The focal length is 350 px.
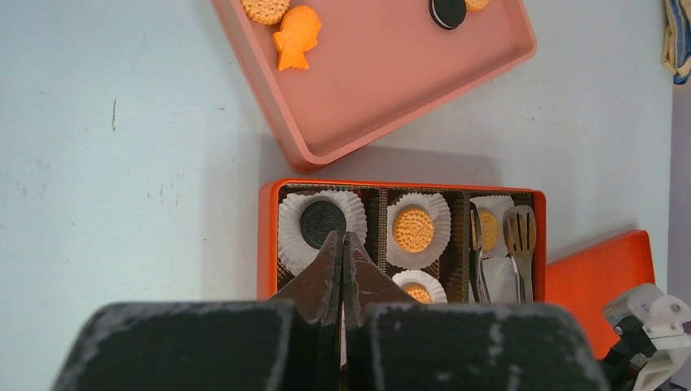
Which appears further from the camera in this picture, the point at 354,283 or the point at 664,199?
the point at 664,199

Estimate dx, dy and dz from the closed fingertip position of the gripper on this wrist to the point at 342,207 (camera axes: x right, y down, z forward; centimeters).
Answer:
(-0.3, -0.8, 19.5)

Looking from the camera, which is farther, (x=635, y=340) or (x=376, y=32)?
(x=376, y=32)

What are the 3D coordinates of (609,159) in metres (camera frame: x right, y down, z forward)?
(0.421, -0.061, 0.556)

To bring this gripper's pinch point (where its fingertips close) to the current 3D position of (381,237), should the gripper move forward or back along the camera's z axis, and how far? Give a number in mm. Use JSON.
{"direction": "forward", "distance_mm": 189}

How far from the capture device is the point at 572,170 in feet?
1.69

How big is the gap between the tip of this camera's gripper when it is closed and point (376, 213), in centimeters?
19.0

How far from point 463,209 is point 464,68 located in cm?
17.3

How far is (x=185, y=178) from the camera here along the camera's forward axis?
300 mm

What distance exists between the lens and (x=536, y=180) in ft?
1.59

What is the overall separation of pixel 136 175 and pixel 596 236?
62.0 centimetres

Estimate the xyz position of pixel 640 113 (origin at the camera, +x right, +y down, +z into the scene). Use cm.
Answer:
(50.3, -14.3, 59.4)

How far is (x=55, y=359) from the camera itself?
0.26 metres

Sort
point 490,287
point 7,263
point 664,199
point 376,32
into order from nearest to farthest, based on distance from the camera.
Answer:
point 7,263
point 376,32
point 490,287
point 664,199

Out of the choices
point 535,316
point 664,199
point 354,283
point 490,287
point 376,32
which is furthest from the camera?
point 664,199

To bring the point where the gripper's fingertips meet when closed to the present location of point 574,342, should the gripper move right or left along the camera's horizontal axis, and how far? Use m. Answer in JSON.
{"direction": "right", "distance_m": 0.022}

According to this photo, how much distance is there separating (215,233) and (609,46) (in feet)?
2.14

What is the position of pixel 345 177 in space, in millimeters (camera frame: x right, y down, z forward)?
(-2, -20, 364)

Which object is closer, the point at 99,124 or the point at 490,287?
the point at 99,124

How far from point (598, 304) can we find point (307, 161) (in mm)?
521

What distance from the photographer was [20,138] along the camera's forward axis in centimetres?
25.5

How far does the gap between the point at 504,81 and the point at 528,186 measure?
0.479 feet

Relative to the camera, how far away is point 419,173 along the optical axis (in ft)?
1.32

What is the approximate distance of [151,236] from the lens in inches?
11.39

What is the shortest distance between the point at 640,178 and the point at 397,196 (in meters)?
0.51

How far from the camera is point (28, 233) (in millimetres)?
256

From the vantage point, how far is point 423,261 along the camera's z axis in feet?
1.24
